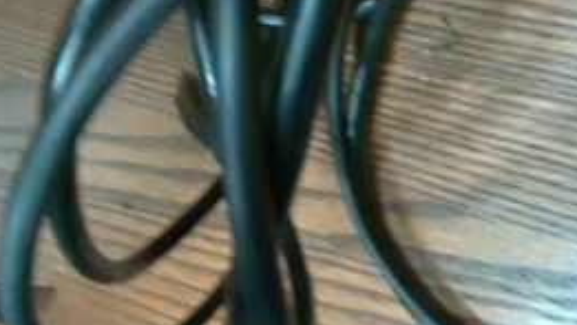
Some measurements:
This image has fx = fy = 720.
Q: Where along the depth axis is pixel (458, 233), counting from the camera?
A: approximately 0.176 m
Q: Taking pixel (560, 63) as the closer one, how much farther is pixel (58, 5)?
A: approximately 0.098 m
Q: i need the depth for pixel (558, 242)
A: approximately 0.160 m
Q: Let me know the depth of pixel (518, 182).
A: approximately 0.162 m
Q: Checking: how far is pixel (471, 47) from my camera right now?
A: approximately 0.158 m
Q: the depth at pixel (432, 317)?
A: approximately 0.187 m
